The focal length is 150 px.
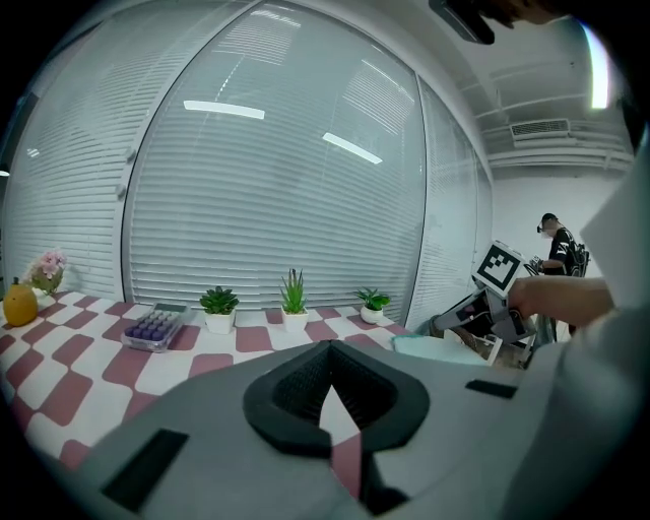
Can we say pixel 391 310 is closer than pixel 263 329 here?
No

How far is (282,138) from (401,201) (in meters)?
0.505

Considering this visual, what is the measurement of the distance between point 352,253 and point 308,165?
0.315 meters

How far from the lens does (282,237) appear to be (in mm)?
411

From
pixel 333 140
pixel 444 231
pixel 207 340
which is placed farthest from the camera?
pixel 444 231

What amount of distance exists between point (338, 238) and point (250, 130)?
0.412 m

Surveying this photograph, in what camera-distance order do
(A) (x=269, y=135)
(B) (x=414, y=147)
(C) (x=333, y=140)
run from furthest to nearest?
(B) (x=414, y=147) > (C) (x=333, y=140) > (A) (x=269, y=135)

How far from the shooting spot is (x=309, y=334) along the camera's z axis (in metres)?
0.308

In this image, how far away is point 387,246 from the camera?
585 millimetres

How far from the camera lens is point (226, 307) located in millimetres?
253

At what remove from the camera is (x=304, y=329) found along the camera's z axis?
32.3 cm

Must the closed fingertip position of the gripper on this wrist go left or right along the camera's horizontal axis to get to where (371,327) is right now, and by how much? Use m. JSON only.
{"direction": "right", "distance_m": 0.108}

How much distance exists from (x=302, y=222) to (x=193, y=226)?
0.943ft

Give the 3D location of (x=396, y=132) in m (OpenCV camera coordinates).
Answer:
(0.312, -0.576, 0.528)

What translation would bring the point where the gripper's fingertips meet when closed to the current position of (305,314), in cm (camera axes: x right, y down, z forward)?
(-5.3, 5.8, 20.1)

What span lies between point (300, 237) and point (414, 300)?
25.12 inches

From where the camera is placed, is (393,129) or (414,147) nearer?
(393,129)

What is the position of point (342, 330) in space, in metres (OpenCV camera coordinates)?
(0.039, 0.164, 0.345)

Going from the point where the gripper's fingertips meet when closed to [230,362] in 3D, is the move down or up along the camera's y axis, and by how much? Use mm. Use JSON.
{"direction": "down", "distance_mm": 100}

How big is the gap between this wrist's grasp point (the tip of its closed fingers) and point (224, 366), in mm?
198

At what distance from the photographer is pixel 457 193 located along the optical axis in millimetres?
838

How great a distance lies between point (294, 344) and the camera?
265mm

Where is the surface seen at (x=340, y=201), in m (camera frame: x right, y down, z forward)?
(0.045, -0.192, 0.469)

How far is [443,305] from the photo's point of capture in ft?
3.036

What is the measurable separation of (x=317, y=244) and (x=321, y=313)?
0.669 ft

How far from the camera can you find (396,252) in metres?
0.613

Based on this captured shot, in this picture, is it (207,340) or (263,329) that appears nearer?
(207,340)
